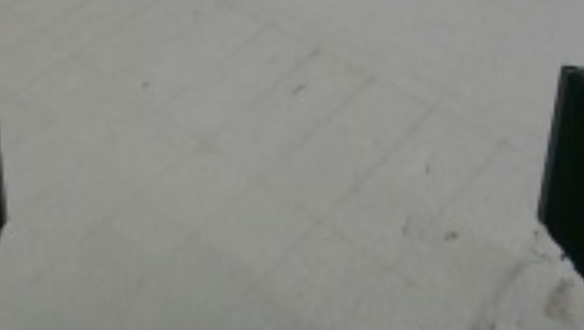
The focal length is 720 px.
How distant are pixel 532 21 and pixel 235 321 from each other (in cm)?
12.5

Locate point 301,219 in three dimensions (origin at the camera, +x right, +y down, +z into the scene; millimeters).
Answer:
(2, 12, 171)

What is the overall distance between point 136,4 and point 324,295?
122 mm

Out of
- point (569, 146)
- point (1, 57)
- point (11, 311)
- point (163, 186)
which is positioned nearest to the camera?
point (569, 146)

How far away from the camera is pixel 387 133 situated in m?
0.187

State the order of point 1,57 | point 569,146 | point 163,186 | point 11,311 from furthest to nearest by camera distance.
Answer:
point 1,57 > point 163,186 > point 11,311 > point 569,146

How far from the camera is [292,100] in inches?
7.74

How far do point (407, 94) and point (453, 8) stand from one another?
4.1 centimetres

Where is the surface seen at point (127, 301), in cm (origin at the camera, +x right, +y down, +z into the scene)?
(-3.6, 3.0, 15.7)

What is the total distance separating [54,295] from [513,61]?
135 millimetres

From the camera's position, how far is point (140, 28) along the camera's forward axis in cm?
22.2

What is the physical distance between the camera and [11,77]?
0.208 m

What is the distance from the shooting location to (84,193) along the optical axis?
0.177 metres

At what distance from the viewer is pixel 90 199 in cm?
17.6

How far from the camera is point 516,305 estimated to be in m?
0.155

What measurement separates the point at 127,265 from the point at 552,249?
0.092m

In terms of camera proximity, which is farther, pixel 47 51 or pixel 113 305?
pixel 47 51

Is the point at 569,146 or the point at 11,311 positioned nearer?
the point at 569,146

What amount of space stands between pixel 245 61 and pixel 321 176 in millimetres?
49

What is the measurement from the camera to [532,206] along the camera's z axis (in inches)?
6.73

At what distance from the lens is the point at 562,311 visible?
154 millimetres

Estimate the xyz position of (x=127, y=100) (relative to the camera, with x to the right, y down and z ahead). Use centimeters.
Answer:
(-4.7, -1.8, 19.9)

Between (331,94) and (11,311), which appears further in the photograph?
(331,94)
